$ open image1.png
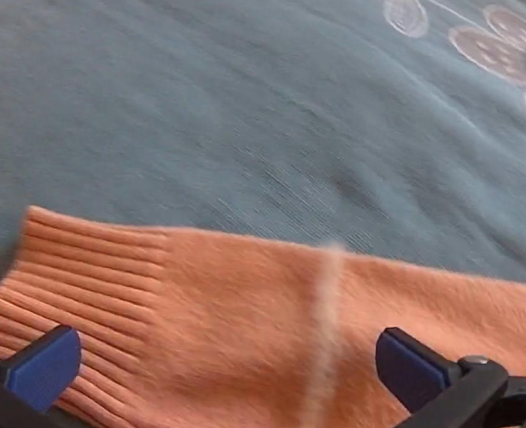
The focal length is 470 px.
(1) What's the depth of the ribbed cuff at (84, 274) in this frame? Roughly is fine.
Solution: From the lens, the ribbed cuff at (84, 274) is about 17 cm away.
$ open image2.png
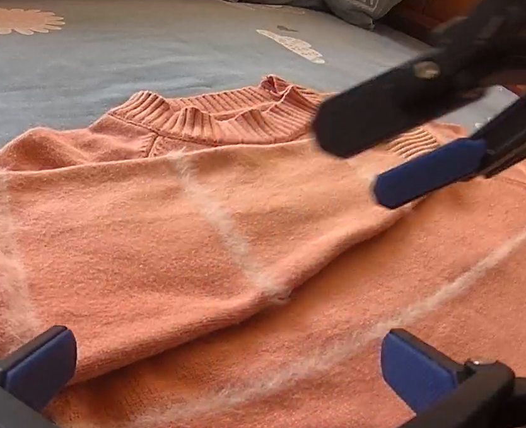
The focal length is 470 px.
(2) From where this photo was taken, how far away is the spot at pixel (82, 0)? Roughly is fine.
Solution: Seen from the camera, the spot at pixel (82, 0) lies at a depth of 66 cm.
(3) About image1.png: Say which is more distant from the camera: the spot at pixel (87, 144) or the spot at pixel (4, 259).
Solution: Of the spot at pixel (87, 144) and the spot at pixel (4, 259), the camera is farther from the spot at pixel (87, 144).
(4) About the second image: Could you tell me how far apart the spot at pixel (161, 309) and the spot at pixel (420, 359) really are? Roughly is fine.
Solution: The distance separating the spot at pixel (161, 309) and the spot at pixel (420, 359) is roughly 12 cm.
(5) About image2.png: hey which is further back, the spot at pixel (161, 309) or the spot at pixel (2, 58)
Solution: For the spot at pixel (161, 309) versus the spot at pixel (2, 58), the deeper object is the spot at pixel (2, 58).
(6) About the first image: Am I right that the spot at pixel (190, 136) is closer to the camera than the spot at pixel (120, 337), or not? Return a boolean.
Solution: False
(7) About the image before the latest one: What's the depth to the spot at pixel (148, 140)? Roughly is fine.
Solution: The camera's distance to the spot at pixel (148, 140) comes out to 22 cm.
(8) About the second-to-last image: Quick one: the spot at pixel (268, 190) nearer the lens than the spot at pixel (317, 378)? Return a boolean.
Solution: False
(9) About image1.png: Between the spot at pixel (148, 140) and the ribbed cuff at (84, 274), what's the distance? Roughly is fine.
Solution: Straight-line distance, the spot at pixel (148, 140) to the ribbed cuff at (84, 274): 8 cm.
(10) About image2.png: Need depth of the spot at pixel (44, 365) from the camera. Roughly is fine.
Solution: The spot at pixel (44, 365) appears at a camera distance of 11 cm.
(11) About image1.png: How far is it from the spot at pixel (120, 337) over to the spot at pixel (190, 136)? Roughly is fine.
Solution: Between the spot at pixel (120, 337) and the spot at pixel (190, 136), the distance is 11 cm.
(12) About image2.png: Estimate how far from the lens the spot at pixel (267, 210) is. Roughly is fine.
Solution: The spot at pixel (267, 210) has a depth from the camera of 28 cm.
